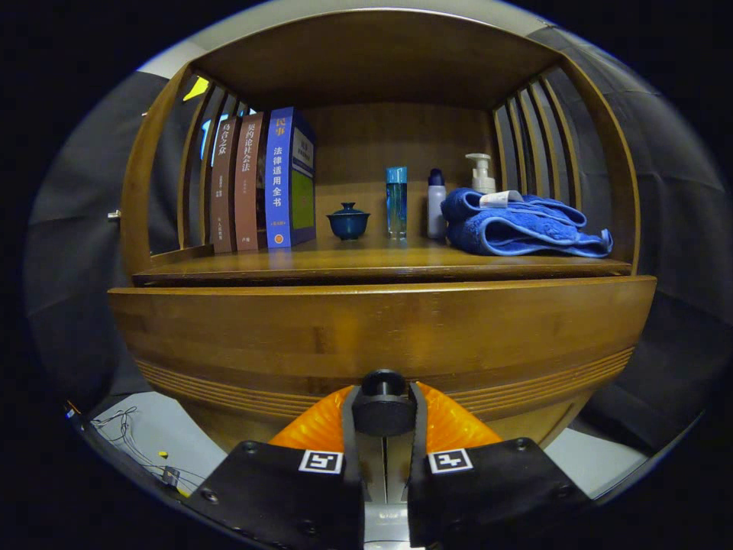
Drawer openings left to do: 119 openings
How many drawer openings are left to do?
There are 119 openings left to do.
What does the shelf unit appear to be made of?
The shelf unit appears to be made of wood.
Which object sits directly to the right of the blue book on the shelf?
A small dark blue lidded bowl sits directly to the right of the blue book.
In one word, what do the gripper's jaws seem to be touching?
Knob
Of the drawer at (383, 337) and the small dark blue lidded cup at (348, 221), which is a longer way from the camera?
small dark blue lidded cup
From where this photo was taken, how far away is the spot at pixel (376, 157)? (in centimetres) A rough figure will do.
48
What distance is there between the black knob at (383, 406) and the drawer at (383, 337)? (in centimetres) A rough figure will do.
4
